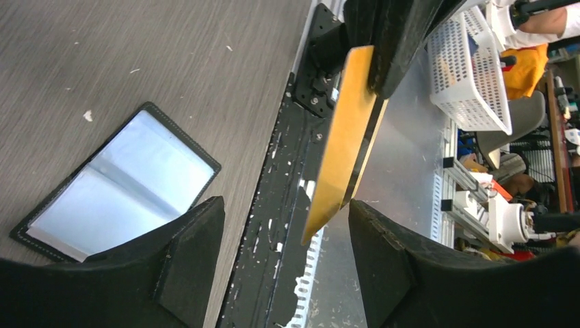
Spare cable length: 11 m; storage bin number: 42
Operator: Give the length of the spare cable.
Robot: The spare cable is 11 m long.
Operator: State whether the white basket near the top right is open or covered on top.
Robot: Open on top
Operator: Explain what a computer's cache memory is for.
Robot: Cache memory keeps frequently used data close to the processor so it can be reached quickly.
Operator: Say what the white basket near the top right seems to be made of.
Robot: The white basket seems to be made of plastic.
Operator: between the spot at (345,137) and the spot at pixel (433,217) which is further from camera
Robot: the spot at pixel (433,217)
Operator: Based on this photo, what's the distance between the spot at pixel (229,144) and the spot at (345,137)? Roughly is fine.
Robot: about 264 mm
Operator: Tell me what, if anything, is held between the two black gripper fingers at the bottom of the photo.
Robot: Nothing appears to be held between the two black fingers.
